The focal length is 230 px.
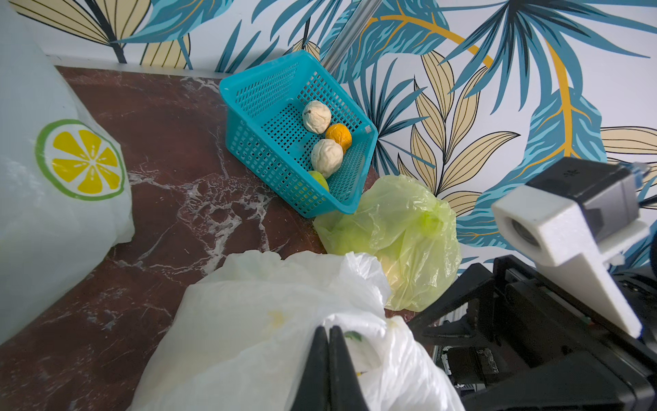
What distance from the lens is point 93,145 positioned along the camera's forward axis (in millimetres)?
203

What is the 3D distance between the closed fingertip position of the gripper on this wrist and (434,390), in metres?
0.058

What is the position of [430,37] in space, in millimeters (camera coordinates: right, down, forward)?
(267, -405, 594)

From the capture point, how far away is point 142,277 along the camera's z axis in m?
0.249

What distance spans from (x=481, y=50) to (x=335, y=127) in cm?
38.6

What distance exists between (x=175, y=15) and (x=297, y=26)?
28.1 centimetres

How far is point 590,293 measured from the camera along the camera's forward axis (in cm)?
12.3

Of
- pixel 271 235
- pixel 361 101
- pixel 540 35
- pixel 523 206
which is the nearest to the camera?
pixel 523 206

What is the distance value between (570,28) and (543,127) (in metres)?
0.179

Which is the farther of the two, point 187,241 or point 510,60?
point 510,60

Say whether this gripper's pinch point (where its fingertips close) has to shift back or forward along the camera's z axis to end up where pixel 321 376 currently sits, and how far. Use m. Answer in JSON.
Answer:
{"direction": "back", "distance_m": 0.027}

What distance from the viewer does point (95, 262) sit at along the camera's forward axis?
0.194 m

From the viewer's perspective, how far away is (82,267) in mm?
185

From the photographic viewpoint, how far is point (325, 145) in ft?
1.626

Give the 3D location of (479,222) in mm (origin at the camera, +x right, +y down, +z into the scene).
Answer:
(441, 48, 668)

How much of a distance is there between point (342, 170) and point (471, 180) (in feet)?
1.270

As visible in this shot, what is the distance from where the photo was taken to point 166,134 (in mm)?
343

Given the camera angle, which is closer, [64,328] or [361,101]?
[64,328]

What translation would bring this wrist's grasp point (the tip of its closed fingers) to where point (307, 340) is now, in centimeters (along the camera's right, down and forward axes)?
(-0.9, 0.3, 0.2)

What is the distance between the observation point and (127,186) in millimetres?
231

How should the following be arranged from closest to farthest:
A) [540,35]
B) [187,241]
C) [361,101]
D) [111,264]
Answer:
[111,264] < [187,241] < [540,35] < [361,101]

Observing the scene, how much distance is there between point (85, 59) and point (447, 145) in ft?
2.489

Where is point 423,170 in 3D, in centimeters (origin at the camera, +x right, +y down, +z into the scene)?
(29.3, -9.9, 70.5)

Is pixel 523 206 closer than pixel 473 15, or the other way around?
pixel 523 206

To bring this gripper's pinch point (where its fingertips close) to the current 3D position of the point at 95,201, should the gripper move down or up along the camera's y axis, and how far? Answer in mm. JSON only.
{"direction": "up", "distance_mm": 53}

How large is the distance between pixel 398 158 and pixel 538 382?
66.8 cm

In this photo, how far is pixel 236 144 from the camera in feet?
1.221
